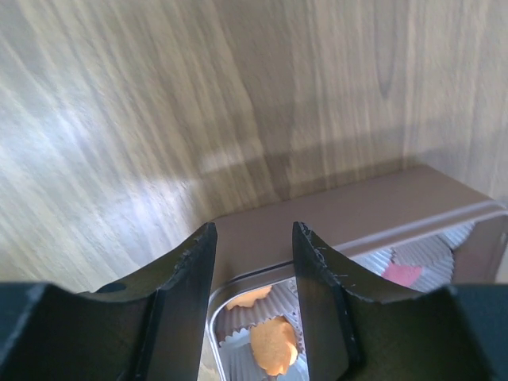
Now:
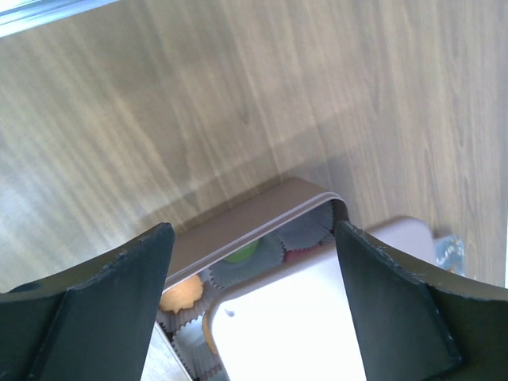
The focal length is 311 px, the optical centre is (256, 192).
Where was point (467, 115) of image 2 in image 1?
out of view
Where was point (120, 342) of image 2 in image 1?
on the gripper
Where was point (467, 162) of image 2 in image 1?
out of view
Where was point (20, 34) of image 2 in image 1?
out of view
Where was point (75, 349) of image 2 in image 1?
on the gripper
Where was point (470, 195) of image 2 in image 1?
out of view
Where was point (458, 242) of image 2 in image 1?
out of view
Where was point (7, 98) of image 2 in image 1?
out of view
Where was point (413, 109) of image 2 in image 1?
out of view
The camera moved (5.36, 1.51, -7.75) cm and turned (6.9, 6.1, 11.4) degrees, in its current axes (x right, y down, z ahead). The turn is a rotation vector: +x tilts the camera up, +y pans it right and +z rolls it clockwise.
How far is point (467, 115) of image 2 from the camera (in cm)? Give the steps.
Same point in image 1: out of view, so can't triangulate
Depth ≈ 41.5 cm
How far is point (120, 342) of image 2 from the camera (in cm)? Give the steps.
Same point in image 1: it moves with the camera, so can't triangulate
Depth ≈ 9.5 cm
